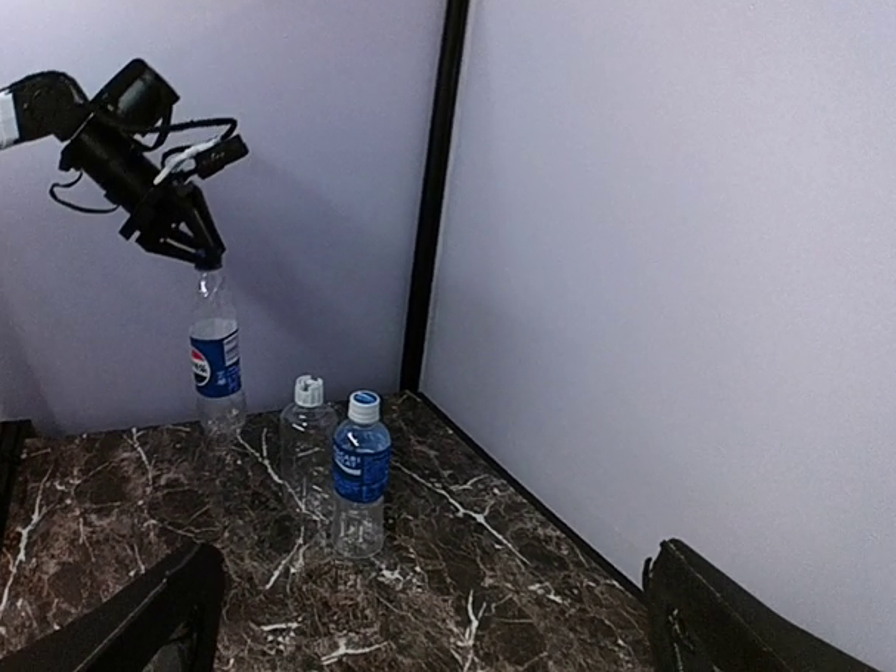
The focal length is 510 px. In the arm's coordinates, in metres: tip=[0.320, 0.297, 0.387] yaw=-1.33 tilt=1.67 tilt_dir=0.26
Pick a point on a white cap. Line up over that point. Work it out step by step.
White cap: at (365, 402)
Going straight down, the gripper lands: below the picture
Gap right in the picture ≈ -0.043 m
Gap up in the picture ≈ 0.369 m
Picture right, in the arm's axes = (cos(yaw), sin(yaw)) = (cos(-1.33), sin(-1.33)) = (0.238, -0.971)
Picture up, in the arm's axes = (-sin(yaw), cos(yaw)) = (0.971, 0.238)
Move = gap right × picture right + gap up × picture up = -0.043 × (0.238, -0.971) + 0.369 × (0.971, 0.238) = (0.348, 0.130) m
New position = tip + move = (0.320, 0.297) + (0.348, 0.130) = (0.668, 0.427) m
Distance to move = √(0.348² + 0.130²) = 0.371 m
Lined up already (within 0.02 m)? 0.371 ≥ 0.02, so no
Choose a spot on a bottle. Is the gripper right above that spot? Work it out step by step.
Bottle: at (362, 439)
Going straight down, the gripper lands: below the picture
Gap right in the picture ≈ -0.041 m
Gap up in the picture ≈ 0.360 m
Picture right, in the arm's axes = (cos(yaw), sin(yaw)) = (cos(-1.33), sin(-1.33)) = (0.238, -0.971)
Picture up, in the arm's axes = (-sin(yaw), cos(yaw)) = (0.971, 0.238)
Move = gap right × picture right + gap up × picture up = -0.041 × (0.238, -0.971) + 0.360 × (0.971, 0.238) = (0.340, 0.125) m
New position = tip + move = (0.320, 0.297) + (0.340, 0.125) = (0.660, 0.422) m
Distance to move = √(0.340² + 0.125²) = 0.362 m
Lined up (within 0.02 m)? 0.362 ≥ 0.02, so no
